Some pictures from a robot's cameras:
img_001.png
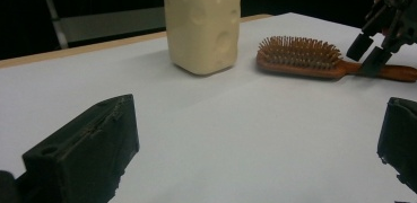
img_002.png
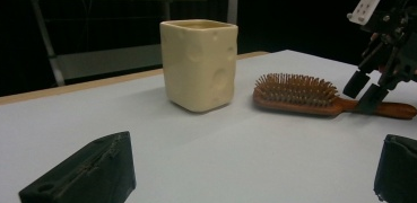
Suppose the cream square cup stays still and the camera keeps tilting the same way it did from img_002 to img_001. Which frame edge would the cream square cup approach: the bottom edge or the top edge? the top edge
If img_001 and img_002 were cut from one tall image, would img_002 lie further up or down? up
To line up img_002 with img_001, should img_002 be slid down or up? up
